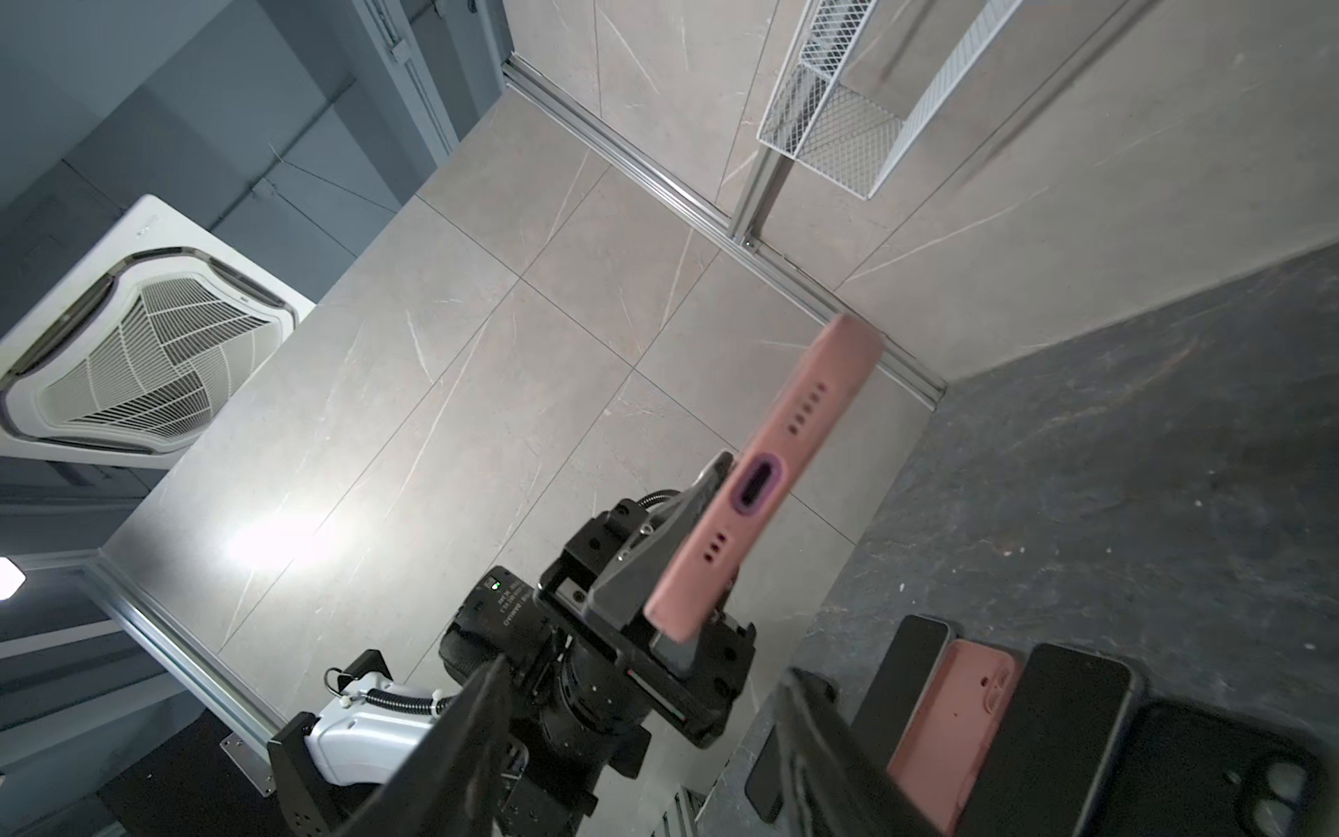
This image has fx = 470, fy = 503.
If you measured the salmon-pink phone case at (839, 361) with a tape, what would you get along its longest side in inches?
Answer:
About 3 in, I think.
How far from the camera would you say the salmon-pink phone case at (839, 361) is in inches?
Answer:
3 in or so.
